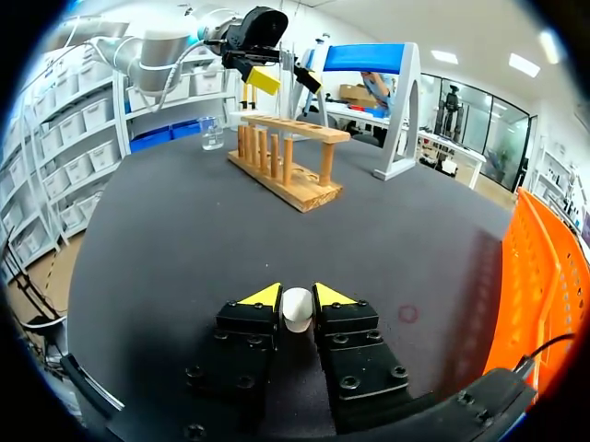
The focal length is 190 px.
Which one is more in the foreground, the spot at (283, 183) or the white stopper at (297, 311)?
the white stopper at (297, 311)
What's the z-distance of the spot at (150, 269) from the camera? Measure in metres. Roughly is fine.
0.14 meters
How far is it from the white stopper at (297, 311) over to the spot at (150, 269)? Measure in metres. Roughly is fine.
0.14 meters
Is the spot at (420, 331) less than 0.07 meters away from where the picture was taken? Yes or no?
no
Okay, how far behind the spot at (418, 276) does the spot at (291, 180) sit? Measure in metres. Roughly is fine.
0.11 meters
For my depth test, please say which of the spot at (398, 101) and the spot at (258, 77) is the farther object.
the spot at (398, 101)
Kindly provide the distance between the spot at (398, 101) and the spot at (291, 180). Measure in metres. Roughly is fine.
0.23 meters
